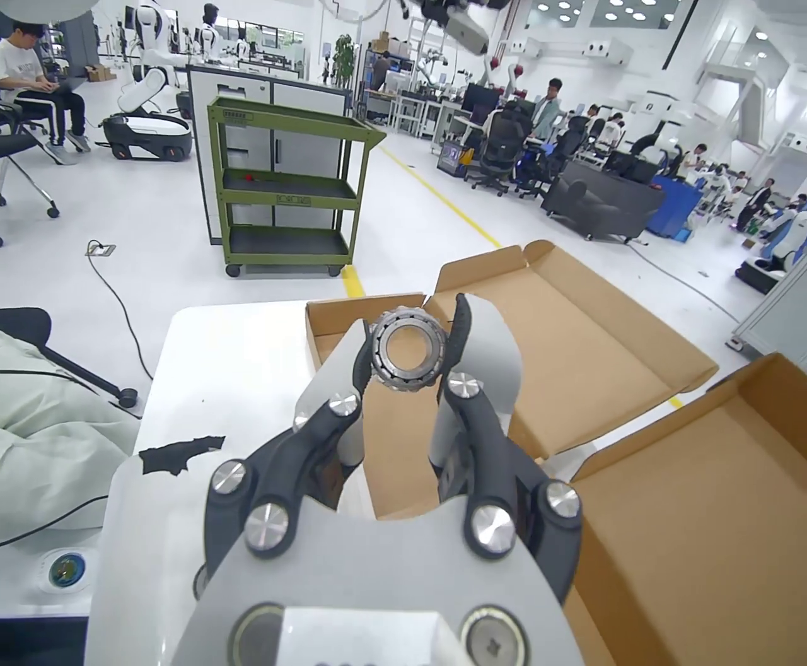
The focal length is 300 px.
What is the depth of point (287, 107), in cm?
129.8
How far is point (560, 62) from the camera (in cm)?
503.6
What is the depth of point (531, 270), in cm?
54.8
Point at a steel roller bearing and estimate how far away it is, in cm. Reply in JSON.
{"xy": [388, 325], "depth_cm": 12.1}
